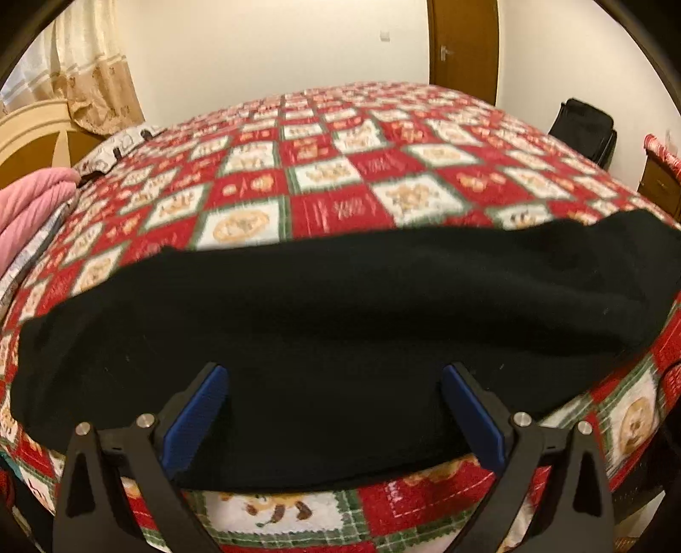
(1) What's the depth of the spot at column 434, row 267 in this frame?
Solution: 13.5 centimeters.
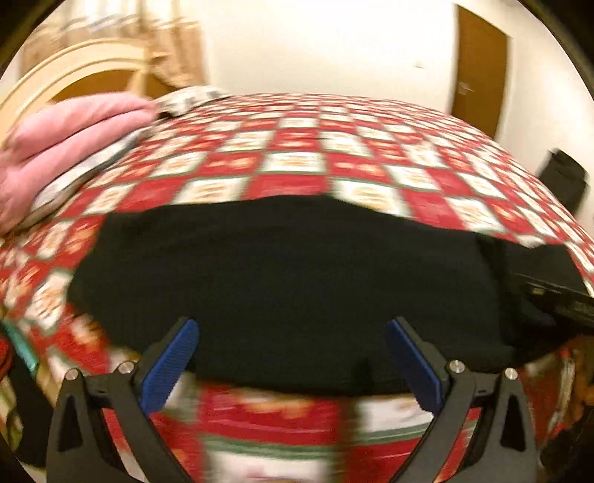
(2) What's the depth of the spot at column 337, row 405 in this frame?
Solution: 11.7 centimeters.
